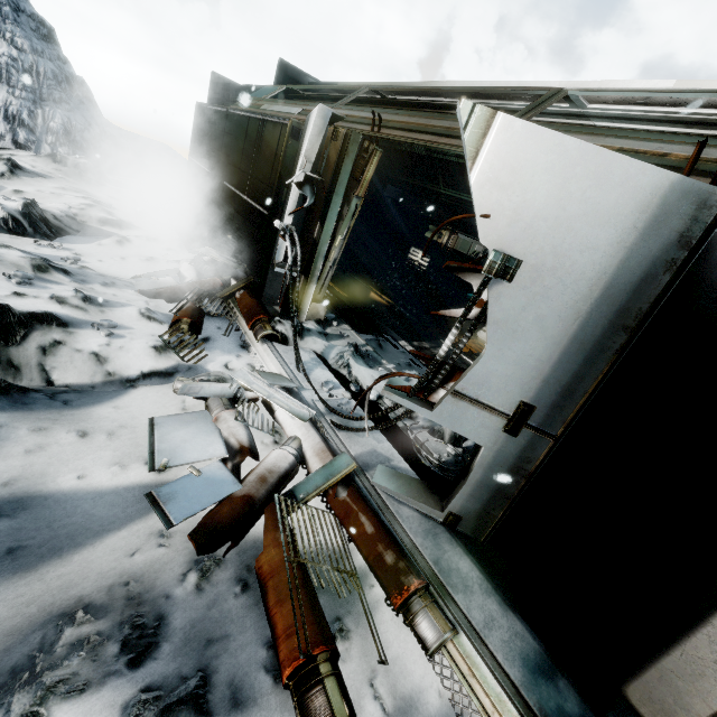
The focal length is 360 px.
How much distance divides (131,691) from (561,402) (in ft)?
8.67

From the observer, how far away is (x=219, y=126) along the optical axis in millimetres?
8617

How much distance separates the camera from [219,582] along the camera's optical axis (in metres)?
2.14

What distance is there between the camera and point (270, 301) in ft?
18.6

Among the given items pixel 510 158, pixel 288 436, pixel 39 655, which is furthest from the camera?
pixel 288 436

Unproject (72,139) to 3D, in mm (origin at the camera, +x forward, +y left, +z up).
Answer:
(11289, 9014, 6897)

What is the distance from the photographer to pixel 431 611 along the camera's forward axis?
2213 millimetres

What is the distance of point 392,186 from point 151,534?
15657 mm

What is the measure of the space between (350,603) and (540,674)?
1.19 meters

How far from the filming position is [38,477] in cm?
251

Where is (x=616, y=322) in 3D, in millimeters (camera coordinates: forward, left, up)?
(2107, -1518, 214)

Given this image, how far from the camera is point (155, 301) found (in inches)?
197

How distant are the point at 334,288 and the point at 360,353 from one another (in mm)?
5031

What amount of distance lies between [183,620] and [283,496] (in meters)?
0.92

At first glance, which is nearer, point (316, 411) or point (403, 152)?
point (316, 411)

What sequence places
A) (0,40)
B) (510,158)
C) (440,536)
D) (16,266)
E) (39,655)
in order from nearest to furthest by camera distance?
(39,655) → (510,158) → (440,536) → (16,266) → (0,40)

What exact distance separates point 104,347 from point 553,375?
4.20m

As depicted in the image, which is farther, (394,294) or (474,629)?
(394,294)

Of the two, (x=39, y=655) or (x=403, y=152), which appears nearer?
(x=39, y=655)

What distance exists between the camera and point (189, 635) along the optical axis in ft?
5.95

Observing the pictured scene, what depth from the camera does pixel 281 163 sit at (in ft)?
19.4

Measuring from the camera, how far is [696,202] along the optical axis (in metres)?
1.84

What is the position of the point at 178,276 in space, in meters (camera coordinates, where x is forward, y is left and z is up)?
(6.14, 3.08, 1.41)
